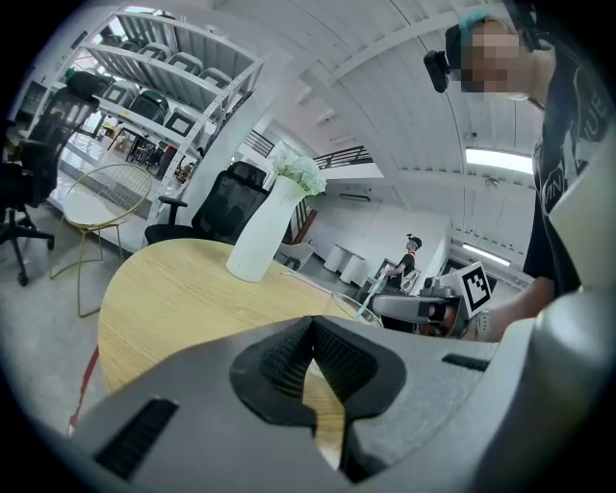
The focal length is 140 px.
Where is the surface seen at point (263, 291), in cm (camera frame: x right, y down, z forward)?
(-10.0, 9.9, 30.0)

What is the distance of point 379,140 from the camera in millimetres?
1961

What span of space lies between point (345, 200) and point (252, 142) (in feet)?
16.41

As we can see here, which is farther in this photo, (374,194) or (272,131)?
(272,131)

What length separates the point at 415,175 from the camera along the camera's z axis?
2148 mm

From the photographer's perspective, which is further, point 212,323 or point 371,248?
point 371,248

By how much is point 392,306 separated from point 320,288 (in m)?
0.41

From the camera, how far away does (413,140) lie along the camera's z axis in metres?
1.63

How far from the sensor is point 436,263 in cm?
286.8

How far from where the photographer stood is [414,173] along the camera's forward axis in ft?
7.10

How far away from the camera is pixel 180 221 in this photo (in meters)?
1.15

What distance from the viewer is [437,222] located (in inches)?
104.23

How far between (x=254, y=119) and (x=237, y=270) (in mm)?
1640

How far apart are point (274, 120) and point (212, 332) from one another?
8354 millimetres

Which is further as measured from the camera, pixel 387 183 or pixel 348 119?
pixel 387 183

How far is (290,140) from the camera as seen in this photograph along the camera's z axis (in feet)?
20.85

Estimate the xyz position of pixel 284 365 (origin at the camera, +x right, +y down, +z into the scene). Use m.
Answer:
(-0.014, 0.069, 0.069)

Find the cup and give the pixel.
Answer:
(353, 309)
